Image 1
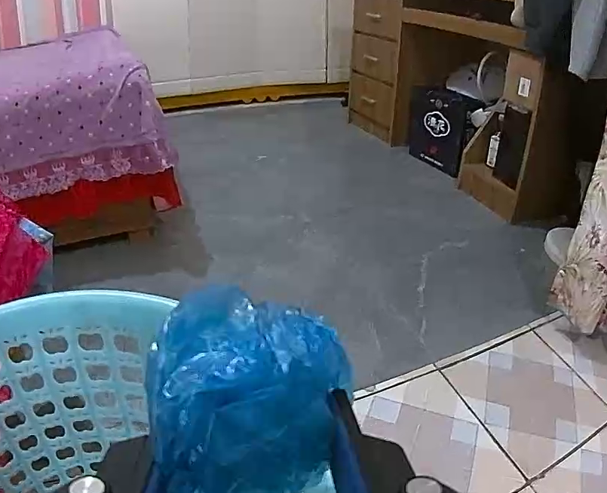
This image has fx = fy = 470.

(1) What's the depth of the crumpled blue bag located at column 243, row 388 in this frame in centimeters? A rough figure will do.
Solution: about 9 centimeters
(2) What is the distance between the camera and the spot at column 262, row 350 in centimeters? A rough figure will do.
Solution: about 10 centimeters
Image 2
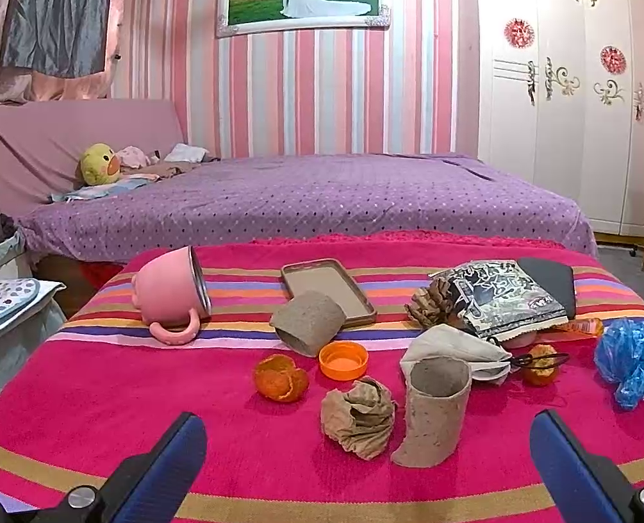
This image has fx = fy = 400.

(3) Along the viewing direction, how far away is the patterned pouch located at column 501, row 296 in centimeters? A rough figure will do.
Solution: about 33 centimeters
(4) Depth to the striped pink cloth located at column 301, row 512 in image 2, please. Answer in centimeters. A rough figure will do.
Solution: about 19 centimeters
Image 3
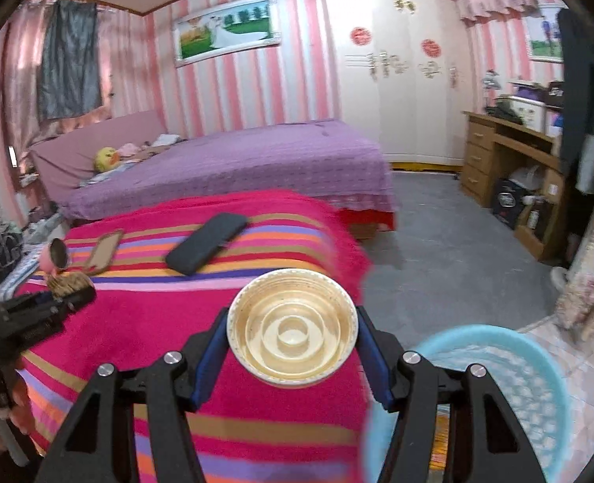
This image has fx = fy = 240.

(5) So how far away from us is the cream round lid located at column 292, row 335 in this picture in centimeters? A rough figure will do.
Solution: about 11 centimeters
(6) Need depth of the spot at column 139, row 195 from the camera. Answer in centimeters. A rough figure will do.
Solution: about 107 centimeters
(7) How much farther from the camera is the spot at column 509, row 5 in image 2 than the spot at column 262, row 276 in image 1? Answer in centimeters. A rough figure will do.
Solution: 84 centimeters
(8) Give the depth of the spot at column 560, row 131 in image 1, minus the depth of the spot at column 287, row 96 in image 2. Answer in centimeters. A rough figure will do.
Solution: -161 centimeters
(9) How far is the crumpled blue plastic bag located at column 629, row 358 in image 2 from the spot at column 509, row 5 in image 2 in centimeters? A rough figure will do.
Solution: about 267 centimeters
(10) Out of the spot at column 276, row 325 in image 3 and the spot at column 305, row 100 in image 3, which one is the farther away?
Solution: the spot at column 305, row 100 in image 3
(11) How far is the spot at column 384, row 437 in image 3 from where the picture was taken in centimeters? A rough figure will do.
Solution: about 13 centimeters
